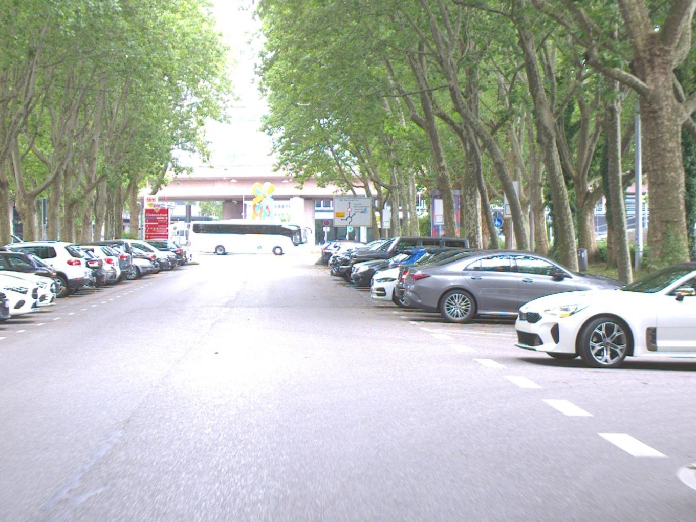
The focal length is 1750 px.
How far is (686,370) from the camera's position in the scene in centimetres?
2281

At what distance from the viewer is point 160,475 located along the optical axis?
11330 millimetres

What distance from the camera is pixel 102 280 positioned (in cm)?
5133

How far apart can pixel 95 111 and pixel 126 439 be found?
210 feet

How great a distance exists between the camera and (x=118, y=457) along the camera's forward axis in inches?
483

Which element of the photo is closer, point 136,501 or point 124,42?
point 136,501

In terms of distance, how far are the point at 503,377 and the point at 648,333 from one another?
8.96 ft

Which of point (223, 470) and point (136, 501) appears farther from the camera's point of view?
point (223, 470)

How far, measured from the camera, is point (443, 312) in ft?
110

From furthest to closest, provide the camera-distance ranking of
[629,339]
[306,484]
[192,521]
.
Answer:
[629,339] > [306,484] > [192,521]

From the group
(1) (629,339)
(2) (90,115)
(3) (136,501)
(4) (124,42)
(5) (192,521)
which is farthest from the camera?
(2) (90,115)

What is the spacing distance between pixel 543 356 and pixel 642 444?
35.2 feet

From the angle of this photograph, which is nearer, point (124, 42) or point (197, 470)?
point (197, 470)

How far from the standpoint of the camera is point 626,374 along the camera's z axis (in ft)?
70.5

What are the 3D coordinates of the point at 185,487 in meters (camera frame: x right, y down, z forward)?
(-1.00, 1.39, 10.77)

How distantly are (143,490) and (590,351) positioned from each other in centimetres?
1206

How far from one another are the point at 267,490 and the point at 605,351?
11793 mm

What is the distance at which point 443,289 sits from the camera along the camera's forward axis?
33.5 m

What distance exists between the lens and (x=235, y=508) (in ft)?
32.8

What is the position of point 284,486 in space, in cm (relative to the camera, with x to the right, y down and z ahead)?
(-40, 140, 1091)

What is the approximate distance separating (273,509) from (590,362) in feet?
45.9

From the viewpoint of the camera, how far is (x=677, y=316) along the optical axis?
22122mm

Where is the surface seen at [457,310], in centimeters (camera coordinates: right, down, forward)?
(209, 94, 3341)
